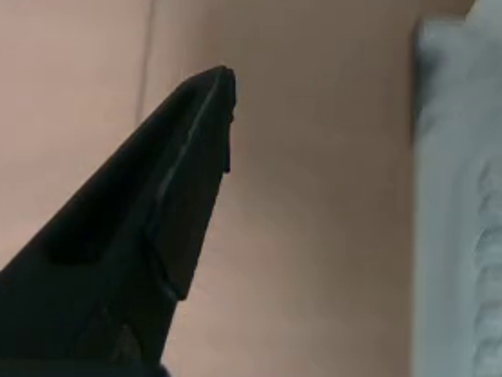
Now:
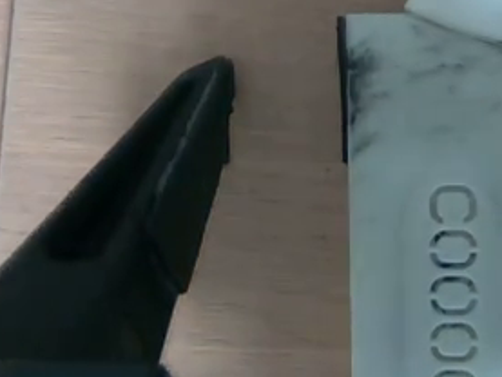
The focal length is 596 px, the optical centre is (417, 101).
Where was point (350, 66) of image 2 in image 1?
[422, 64]
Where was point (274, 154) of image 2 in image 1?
[356, 125]
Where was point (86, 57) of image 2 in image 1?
[212, 41]
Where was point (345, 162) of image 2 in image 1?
[413, 134]
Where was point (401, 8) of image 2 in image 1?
[462, 13]
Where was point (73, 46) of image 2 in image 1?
[202, 32]
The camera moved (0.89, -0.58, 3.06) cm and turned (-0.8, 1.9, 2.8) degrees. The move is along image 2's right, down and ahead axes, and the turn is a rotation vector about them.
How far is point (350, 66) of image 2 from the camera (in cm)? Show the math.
In image 1: (422, 64)
Lens distortion: small
With the camera's turn undone = (422, 64) rotated by (0.8, -1.9, -2.8) degrees = (400, 56)
Disparity in x = 400 - 350 = 50 px
Pixels from centre = 400 - 417 = -17 px
Depth = (focal length * move right - pixels from centre * move ahead) / disparity = (596 * 0.89 - (-17) * 3.06) / 50 = (530.44 - (-52.02)) / 50 = 582.46 / 50 = 11.6 cm
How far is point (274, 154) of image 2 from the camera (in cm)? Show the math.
In image 1: (356, 125)
Lens distortion: small
With the camera's turn undone = (356, 125) rotated by (0.8, -1.9, -2.8) degrees = (337, 120)
Disparity in x = 337 - 274 = 63 px
Pixels from centre = 337 - 417 = -80 px
Depth = (focal length * move right - pixels from centre * move ahead) / disparity = (596 * 0.89 - (-80) * 3.06) / 63 = (530.44 - (-244.8)) / 63 = 775.24 / 63 = 12.3 cm
